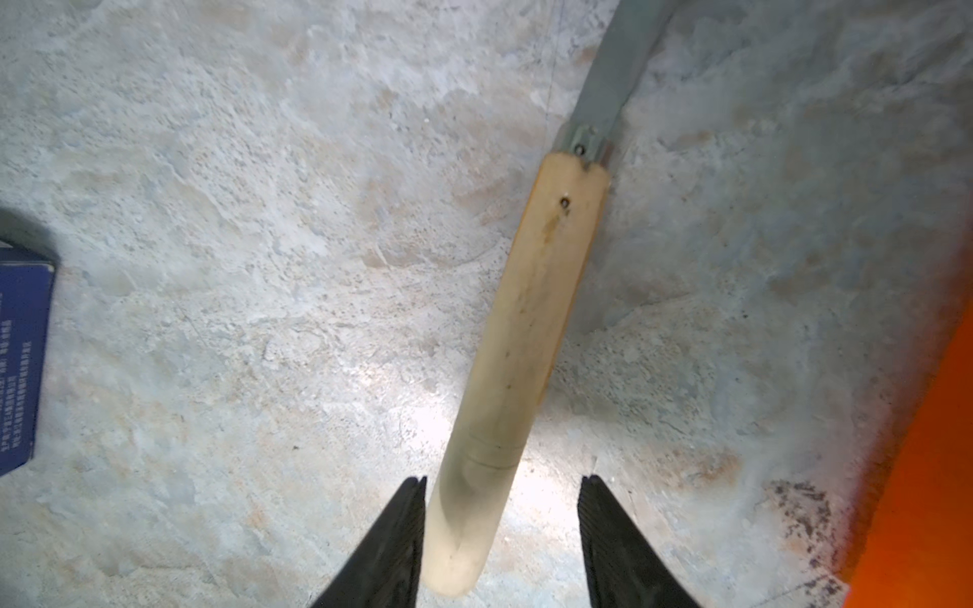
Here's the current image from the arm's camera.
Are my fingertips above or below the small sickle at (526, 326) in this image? Below.
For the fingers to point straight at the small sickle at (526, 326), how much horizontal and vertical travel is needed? Right by 0.8 centimetres / up by 4.0 centimetres.
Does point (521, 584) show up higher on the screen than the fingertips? No.
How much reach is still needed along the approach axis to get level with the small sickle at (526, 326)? 1.9 centimetres.
